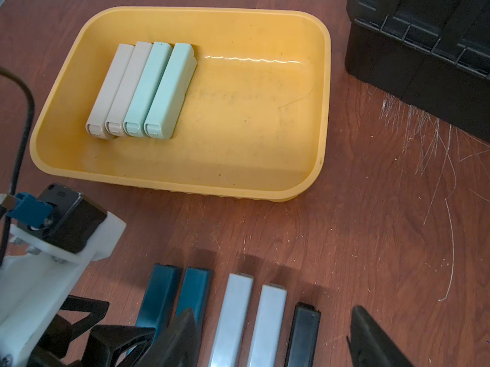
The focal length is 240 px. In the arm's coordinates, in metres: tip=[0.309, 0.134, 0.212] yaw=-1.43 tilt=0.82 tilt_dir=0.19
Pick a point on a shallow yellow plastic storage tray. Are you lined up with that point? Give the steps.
Shallow yellow plastic storage tray: pixel (244, 147)
Where the gripper would land if lowered vertically: (285, 297)
Gap right in the picture ≈ -0.059 m
Gap up in the picture ≈ 0.180 m
Picture right, in the arm's axes = (cos(yaw), sin(yaw)) = (cos(-1.43), sin(-1.43)) = (0.140, -0.990)
Picture up, in the arm's axes = (-sin(yaw), cos(yaw)) = (0.990, 0.140)
Move = gap right × picture right + gap up × picture up = -0.059 × (0.140, -0.990) + 0.180 × (0.990, 0.140) = (0.170, 0.084) m
Target = tip + move = (0.309, 0.134) + (0.170, 0.084) = (0.479, 0.218) m
Distance to move = √(0.170² + 0.084²) = 0.190 m
Lined up (within 0.02 m)? 0.190 ≥ 0.02, so no
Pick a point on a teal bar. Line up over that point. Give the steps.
Teal bar: pixel (157, 61)
Where the gripper would land if lowered vertically: (285, 297)
Gap right in the picture ≈ -0.188 m
Gap up in the picture ≈ 0.295 m
Picture right, in the arm's axes = (cos(yaw), sin(yaw)) = (cos(-1.43), sin(-1.43)) = (0.140, -0.990)
Picture up, in the arm's axes = (-sin(yaw), cos(yaw)) = (0.990, 0.140)
Move = gap right × picture right + gap up × picture up = -0.188 × (0.140, -0.990) + 0.295 × (0.990, 0.140) = (0.266, 0.227) m
Target = tip + move = (0.309, 0.134) + (0.266, 0.227) = (0.575, 0.361) m
Distance to move = √(0.266² + 0.227²) = 0.350 m
Already lined up (within 0.02 m)? 0.350 ≥ 0.02, so no
